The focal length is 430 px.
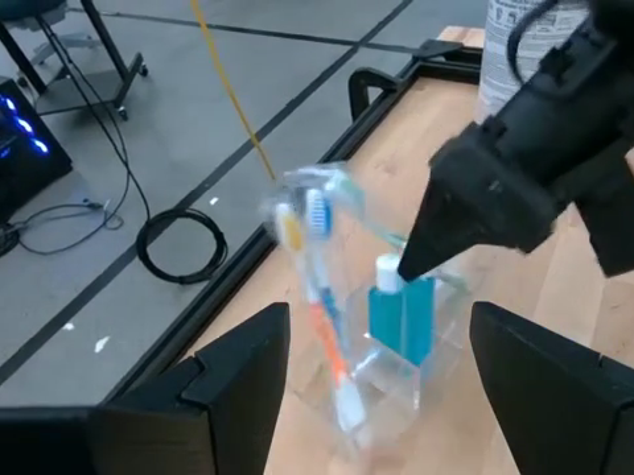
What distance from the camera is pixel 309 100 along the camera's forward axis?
2.30 meters

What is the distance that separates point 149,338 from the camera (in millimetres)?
1434

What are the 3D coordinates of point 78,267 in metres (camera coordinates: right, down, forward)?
(-0.946, 0.119, 1.741)

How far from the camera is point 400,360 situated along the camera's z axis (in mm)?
301

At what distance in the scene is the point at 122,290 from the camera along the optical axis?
160.7cm

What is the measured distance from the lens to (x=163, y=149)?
2.23 m

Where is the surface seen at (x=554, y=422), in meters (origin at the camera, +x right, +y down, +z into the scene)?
(0.040, 0.031, 0.069)

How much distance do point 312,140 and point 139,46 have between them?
6.473 ft

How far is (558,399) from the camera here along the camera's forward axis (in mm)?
68

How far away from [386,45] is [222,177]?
1392mm

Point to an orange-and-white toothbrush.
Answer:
(330, 346)

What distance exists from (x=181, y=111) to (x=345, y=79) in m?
0.94

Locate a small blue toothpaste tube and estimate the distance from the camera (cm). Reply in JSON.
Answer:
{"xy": [402, 317], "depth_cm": 28.2}

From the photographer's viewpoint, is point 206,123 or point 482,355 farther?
point 206,123

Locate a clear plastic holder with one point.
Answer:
[349, 317]

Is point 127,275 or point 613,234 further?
point 127,275

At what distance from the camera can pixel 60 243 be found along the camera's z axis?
6.100 feet

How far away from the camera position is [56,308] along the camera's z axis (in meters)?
1.61

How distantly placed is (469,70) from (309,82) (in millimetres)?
1972

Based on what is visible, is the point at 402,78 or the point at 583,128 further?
the point at 402,78
